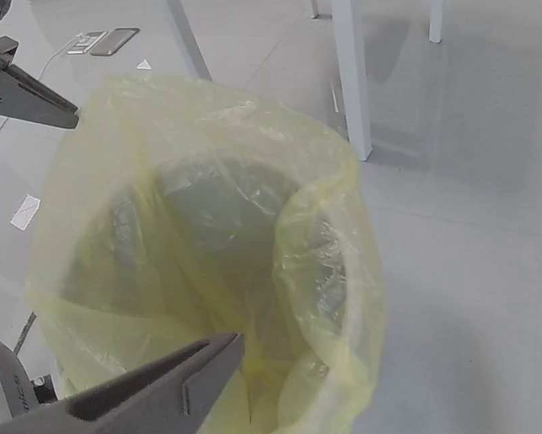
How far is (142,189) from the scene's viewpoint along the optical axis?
28.0cm

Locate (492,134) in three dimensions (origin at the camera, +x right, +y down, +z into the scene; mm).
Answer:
(354, -130, 474)

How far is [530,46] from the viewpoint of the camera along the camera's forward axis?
55.2cm

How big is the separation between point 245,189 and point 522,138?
1.569 feet

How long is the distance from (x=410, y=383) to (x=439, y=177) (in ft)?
0.955

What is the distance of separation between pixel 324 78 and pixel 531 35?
0.507 m

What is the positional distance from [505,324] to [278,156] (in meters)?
0.336

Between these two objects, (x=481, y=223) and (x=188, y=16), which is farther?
(x=188, y=16)

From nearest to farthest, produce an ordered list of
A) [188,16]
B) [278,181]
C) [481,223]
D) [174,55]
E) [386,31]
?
[278,181], [481,223], [386,31], [174,55], [188,16]

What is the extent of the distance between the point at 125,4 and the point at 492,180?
4.579 feet

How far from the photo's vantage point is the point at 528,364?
31.2 centimetres

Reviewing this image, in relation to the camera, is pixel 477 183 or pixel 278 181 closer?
pixel 278 181

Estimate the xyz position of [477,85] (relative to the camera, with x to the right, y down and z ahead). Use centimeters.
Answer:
(37.5, -24.4, 53.6)

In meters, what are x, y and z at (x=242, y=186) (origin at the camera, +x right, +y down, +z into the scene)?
(-0.020, -0.020, 0.240)

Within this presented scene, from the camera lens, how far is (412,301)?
0.399 meters

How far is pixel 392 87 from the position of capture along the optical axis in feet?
1.940

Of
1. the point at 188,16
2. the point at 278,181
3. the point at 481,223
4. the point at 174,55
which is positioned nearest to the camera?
the point at 278,181

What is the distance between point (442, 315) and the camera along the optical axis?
378 millimetres

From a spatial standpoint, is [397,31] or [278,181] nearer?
[278,181]

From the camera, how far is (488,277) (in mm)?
377

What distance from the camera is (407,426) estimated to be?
33.6 cm

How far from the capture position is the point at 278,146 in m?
0.228

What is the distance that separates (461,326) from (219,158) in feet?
1.083
